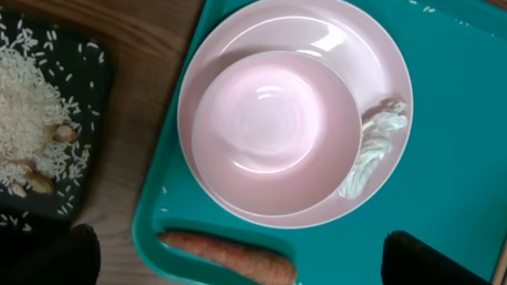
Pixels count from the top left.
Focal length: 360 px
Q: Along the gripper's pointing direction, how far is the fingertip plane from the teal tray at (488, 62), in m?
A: 0.228 m from the fingertips.
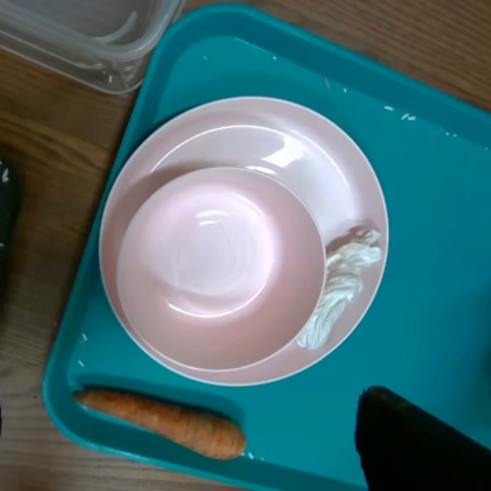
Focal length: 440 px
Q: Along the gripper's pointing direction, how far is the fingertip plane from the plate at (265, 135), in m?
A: 0.205 m from the fingertips.
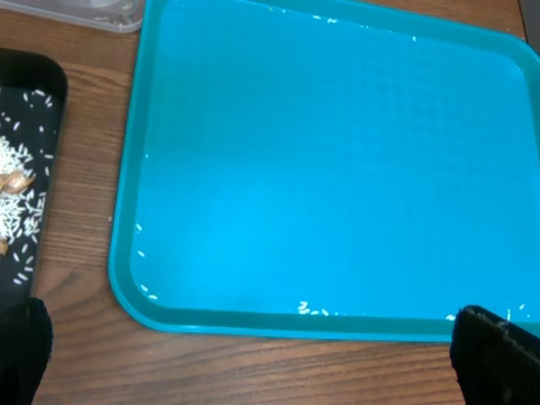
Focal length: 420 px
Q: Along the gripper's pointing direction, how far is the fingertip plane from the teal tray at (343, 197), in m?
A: 0.242 m from the fingertips.
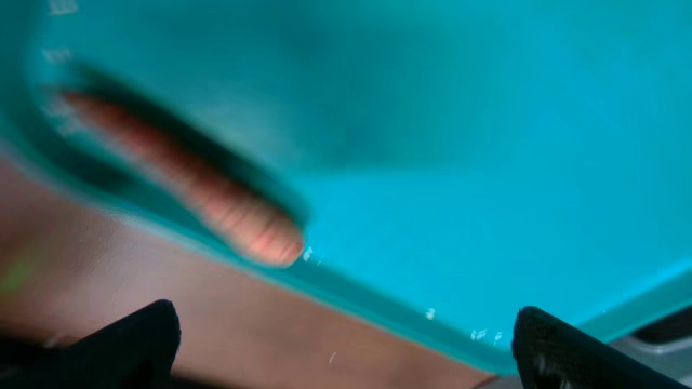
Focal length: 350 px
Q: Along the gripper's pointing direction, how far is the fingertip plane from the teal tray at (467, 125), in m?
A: 0.094 m from the fingertips.
